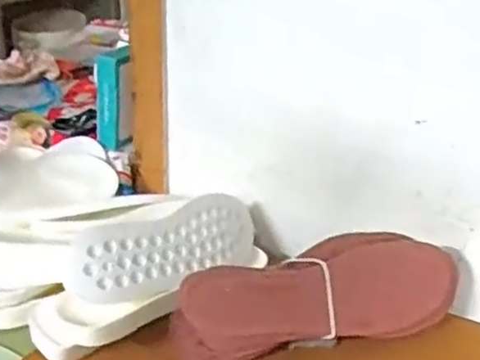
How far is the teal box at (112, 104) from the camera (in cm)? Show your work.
Edges: (111, 49), (115, 149)
True span ≈ 12.7 cm
Span in pixels = √((115 - 111)² + (149 - 49)²) = 100 px
Focal length ≈ 650 px
Depth = focal length × true span / span in pixels = 650 × 12.7 / 100 = 82.5 cm
